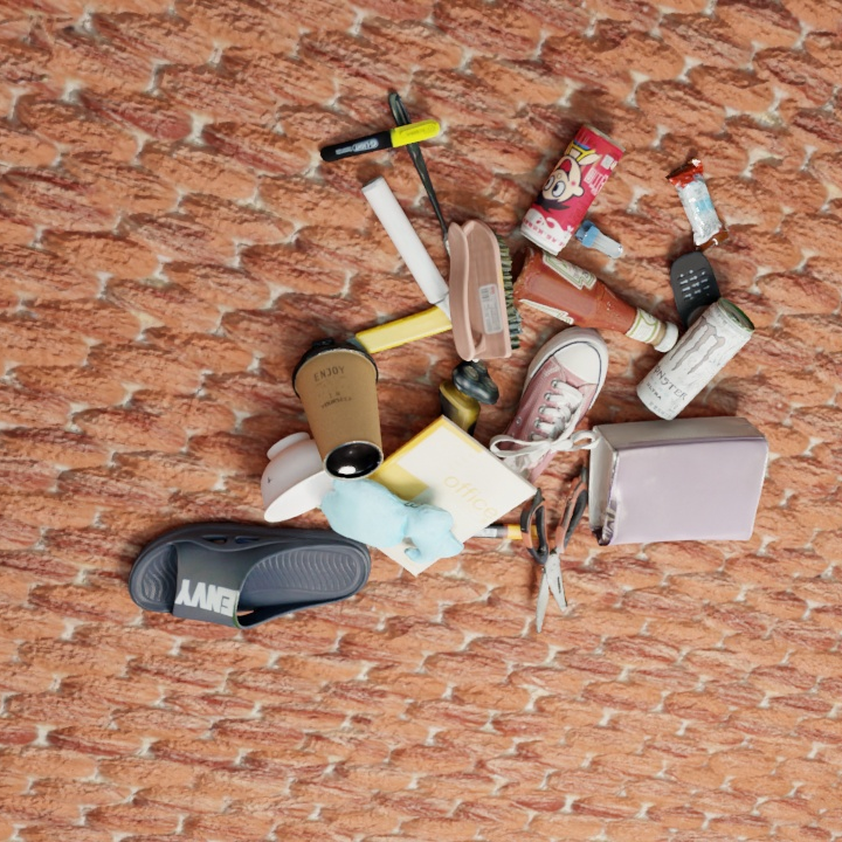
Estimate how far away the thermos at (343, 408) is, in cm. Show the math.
Edge pixels: (332, 338), (341, 478)
Real span across the line of sight ≈ 14.7 cm
Span in pixels = sqrt((341 - 332)^2 + (478 - 338)^2) = 140 px
Focal length ≈ 1070 px
Depth = focal length * real span / span in pixels = 1070 * 14.7 / 140 = 112.3 cm
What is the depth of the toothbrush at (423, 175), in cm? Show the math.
Edge pixels: (391, 92), (446, 234)
Real span across the line of sight ≈ 15.8 cm
Span in pixels = sqrt((446 - 391)^2 + (234 - 92)^2) = 152 px
Depth = focal length * real span / span in pixels = 1070 * 15.8 / 152 = 111.2 cm
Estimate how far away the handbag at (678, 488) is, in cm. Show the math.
Edge pixels: (589, 480), (763, 480)
Real span across the line of sight ≈ 20.8 cm
Span in pixels = 763 - 589 = 174 px
Depth = focal length * real span / span in pixels = 1070 * 20.8 / 174 = 127.9 cm
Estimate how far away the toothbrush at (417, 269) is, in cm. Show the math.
Edge pixels: (379, 177), (372, 354)
Real span across the line of sight ≈ 18.7 cm
Span in pixels = sqrt((379 - 372)^2 + (354 - 177)^2) = 177 px
Depth = focal length * real span / span in pixels = 1070 * 18.7 / 177 = 113.0 cm
